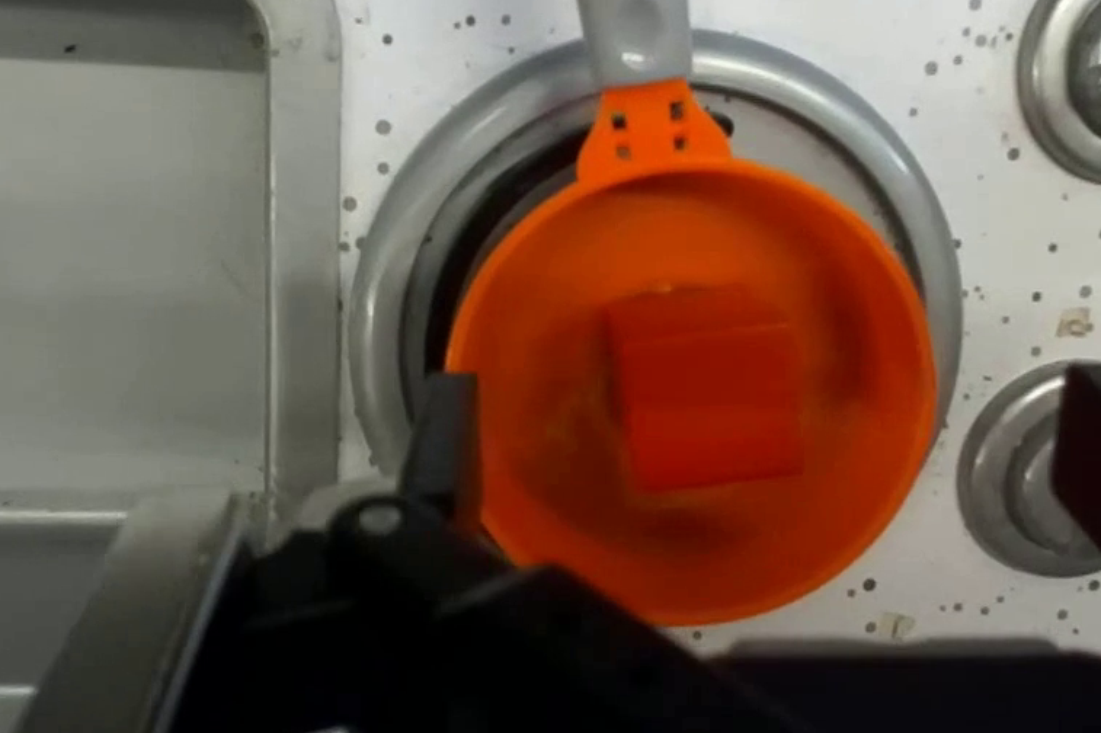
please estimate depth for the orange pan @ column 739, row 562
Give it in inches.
8.1 in
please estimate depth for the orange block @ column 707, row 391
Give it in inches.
7.5 in
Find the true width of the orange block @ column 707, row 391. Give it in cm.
3.4 cm
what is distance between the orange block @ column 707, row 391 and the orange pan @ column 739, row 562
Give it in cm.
3.9 cm
